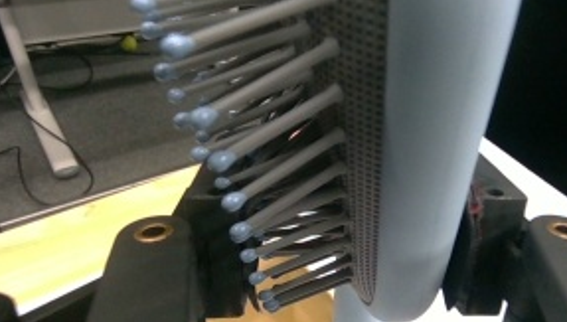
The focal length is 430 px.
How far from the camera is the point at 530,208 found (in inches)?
18.50

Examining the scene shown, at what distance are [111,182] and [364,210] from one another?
1407 millimetres

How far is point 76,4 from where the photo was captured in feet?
4.873

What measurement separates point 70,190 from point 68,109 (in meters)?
0.413

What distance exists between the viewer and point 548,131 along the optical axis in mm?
731

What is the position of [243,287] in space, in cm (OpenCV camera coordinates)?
(-0.8, 2.7, 8.9)

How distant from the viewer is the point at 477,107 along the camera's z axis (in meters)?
0.063

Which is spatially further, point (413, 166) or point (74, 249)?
point (74, 249)

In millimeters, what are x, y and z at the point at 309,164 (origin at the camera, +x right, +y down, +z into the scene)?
(5, 1, 81)

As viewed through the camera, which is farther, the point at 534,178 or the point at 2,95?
the point at 2,95

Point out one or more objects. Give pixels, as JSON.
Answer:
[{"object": "grey bristles", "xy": [261, 141]}]

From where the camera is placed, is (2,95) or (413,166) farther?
(2,95)

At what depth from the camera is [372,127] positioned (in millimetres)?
69

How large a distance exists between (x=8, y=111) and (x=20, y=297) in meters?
1.437

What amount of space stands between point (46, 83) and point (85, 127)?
0.319m

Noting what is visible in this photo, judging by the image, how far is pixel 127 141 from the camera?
59.96 inches

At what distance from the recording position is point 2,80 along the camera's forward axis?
1.615 m

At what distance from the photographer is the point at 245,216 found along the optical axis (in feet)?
0.277
